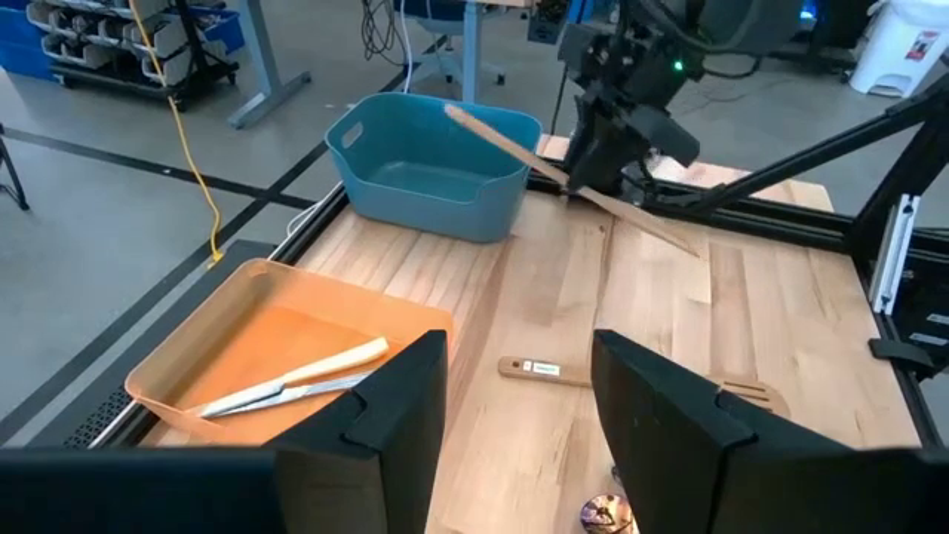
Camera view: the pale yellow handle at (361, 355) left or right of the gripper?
left

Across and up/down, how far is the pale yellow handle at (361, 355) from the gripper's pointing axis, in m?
left 0.136, down 0.202

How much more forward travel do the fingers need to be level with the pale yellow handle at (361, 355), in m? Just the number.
0.351

